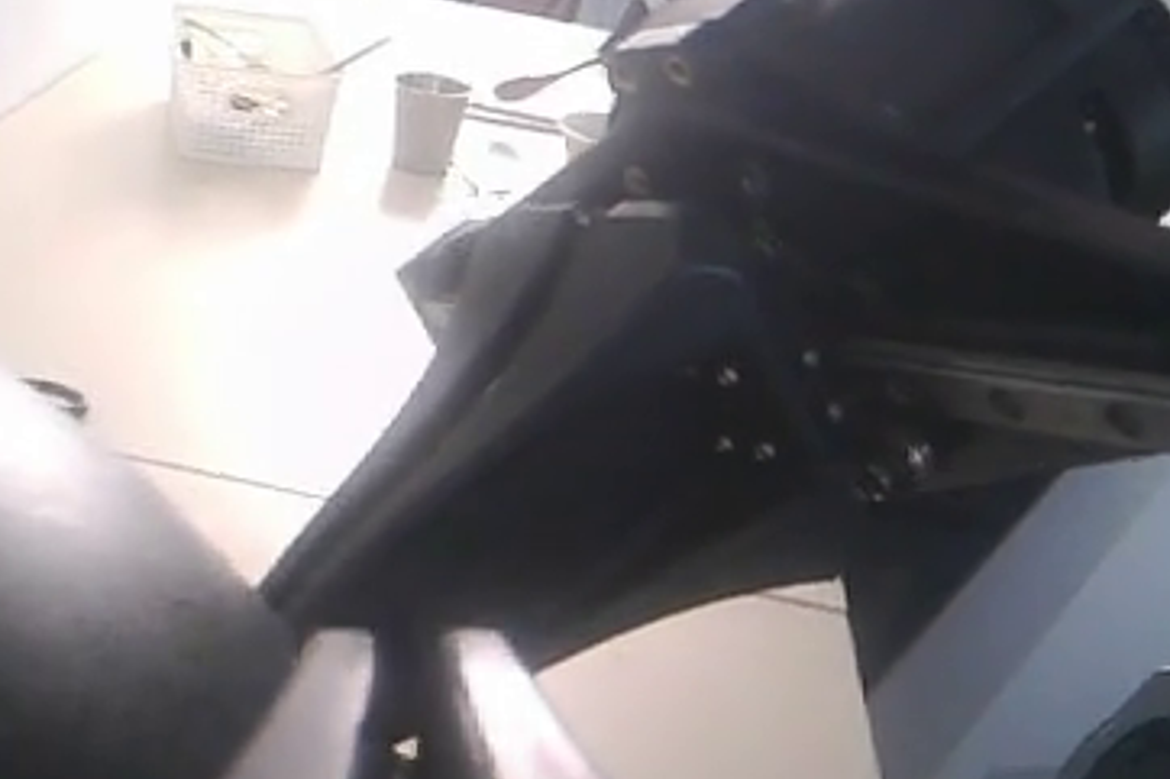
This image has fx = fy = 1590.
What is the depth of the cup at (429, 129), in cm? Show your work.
Real size ≈ 8.5 cm
Edges: (427, 179), (433, 73)
Size in pixels = √((433 - 427)² + (179 - 73)²) = 106 px
Distance = focal length · real size / size in pixels = 1590 · 8.5 / 106 = 127.5 cm
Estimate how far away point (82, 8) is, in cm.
133.7
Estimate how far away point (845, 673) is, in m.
0.725
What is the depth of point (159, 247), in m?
1.072
